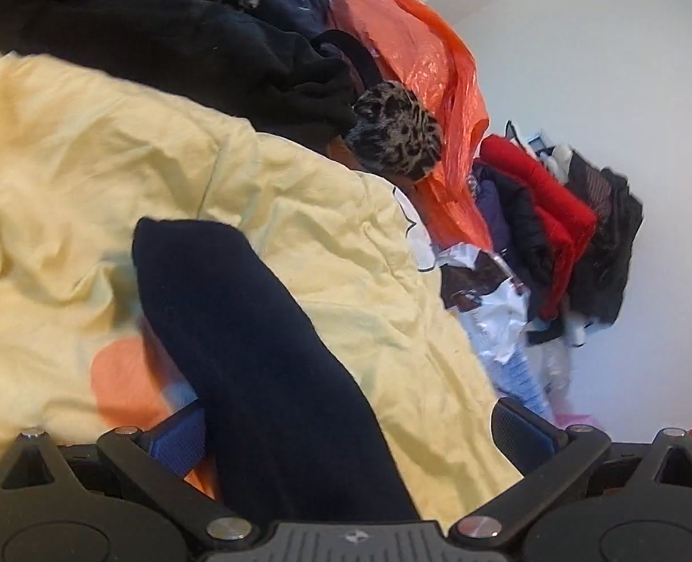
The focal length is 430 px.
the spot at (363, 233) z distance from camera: 10.9 inches
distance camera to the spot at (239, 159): 8.4 inches
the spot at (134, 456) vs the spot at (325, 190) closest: the spot at (134, 456)
